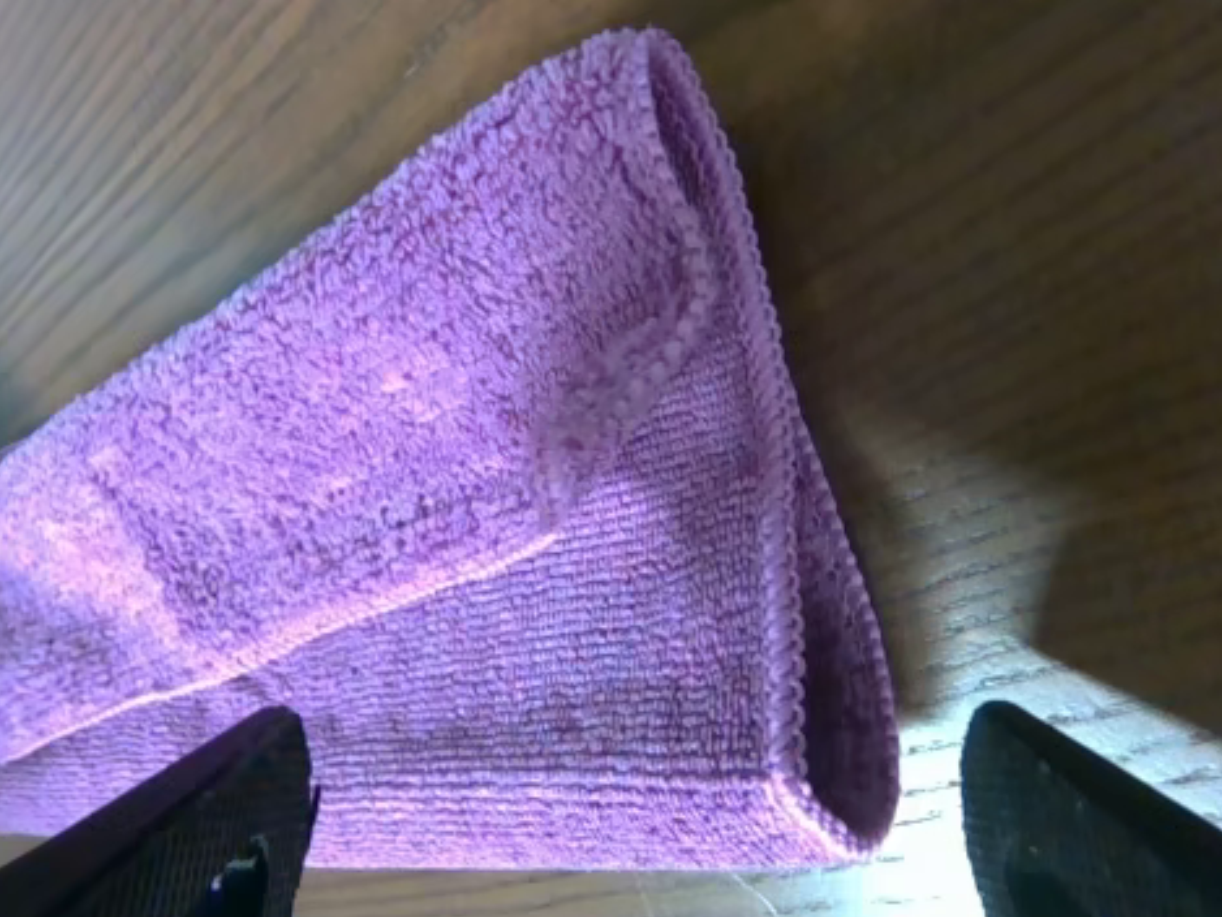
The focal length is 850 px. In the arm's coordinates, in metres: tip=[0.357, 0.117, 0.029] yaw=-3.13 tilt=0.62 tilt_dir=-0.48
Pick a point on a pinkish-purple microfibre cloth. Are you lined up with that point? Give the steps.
Pinkish-purple microfibre cloth: pixel (433, 509)
Going straight down, the gripper lands at: (706, 707)
Offset right in the picture ≈ -0.055 m
Offset up in the picture ≈ 0.019 m
Picture right, in the arm's axes = (cos(yaw), sin(yaw)) = (cos(-3.13), sin(-3.13)) = (-1.000, -0.012)
Picture up, in the arm's axes = (-sin(yaw), cos(yaw)) = (0.012, -1.000)
Move = offset right × picture right + offset up × picture up = -0.055 × (-1.000, -0.012) + 0.019 × (0.012, -1.000) = (0.055, -0.018) m
Goal = tip + move = (0.357, 0.117) + (0.055, -0.018) = (0.412, 0.099) m
Length of the move = √(0.055² + (-0.018)²) = 0.058 m
Lined up (within 0.02 m)? 0.058 ≥ 0.02, so no
